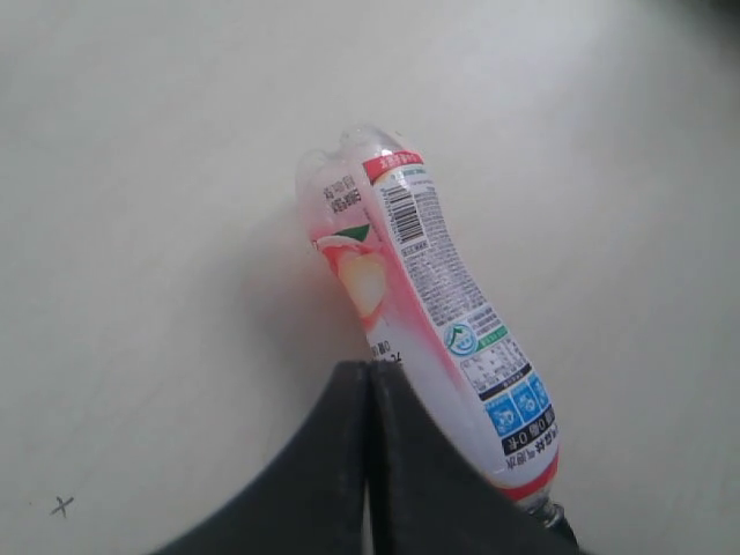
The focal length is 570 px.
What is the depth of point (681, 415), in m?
0.317
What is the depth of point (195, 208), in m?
0.291
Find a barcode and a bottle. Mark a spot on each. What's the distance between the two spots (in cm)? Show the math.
Barcode: pixel (399, 201), depth ≈ 24.5 cm
Bottle: pixel (368, 205), depth ≈ 24.3 cm
Offset across the image ≈ 1.4 cm
Depth offset = 24.5 − 24.3 = 0.2 cm
Straight-line distance = √(offset across the image² + depth offset²) = √(1.4² + 0.2²) = 1.4 cm
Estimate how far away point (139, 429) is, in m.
0.257
